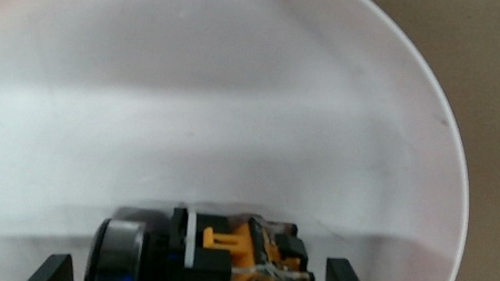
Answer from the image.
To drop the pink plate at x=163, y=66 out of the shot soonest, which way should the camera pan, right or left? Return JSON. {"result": "right"}
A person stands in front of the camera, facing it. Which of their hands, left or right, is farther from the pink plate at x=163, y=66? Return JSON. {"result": "left"}
